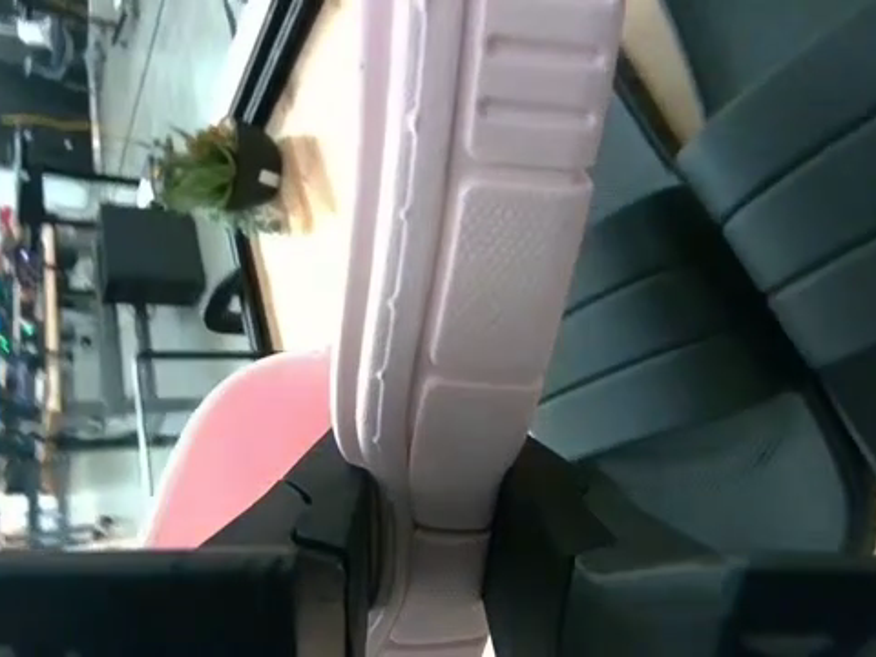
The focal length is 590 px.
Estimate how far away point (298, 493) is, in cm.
7.1
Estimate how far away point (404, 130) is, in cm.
6.6
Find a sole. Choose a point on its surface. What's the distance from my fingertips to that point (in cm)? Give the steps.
Where the fingertips would meet: pixel (429, 437), depth ≈ 11.0 cm
Sole: pixel (486, 93), depth ≈ 6.4 cm
Ahead = object depth - fingertip depth = 6.4 - 11.0 = -4.6 cm
Right of the fingertips ≈ 0.2 cm
Down from the fingertips ≈ -4.5 cm
Distance = sqrt(ahead^2 + right^2 + down^2) = sqrt((-4.6)^2 + 0.2^2 + (-4.5)^2) = 6.4 cm
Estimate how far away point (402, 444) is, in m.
0.08
